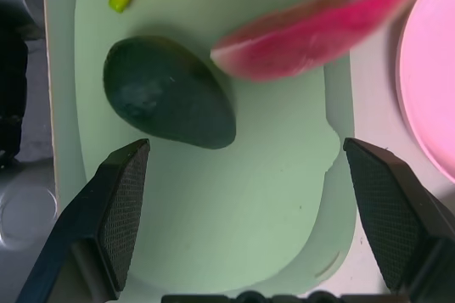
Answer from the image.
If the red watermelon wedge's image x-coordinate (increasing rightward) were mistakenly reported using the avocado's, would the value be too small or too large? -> Too small
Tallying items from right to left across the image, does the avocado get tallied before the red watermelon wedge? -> No
